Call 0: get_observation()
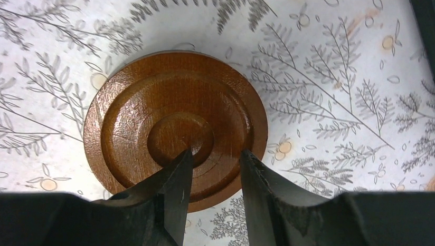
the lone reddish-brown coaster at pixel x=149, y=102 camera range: 5.1 in.
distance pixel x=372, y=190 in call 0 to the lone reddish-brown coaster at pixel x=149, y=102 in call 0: 8.4 in.
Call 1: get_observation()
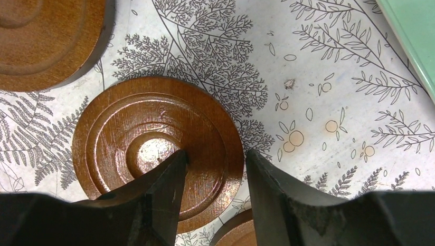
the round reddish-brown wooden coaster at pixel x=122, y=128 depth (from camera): 5.5 in.
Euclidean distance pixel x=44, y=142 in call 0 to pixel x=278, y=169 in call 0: 6.2 in.
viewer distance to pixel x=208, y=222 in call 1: 6.2 in.
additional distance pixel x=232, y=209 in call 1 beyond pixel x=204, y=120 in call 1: 1.1 in.
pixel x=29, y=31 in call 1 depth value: 4.9 in.
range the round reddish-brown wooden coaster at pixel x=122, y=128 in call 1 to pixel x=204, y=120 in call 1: 2.0 in.
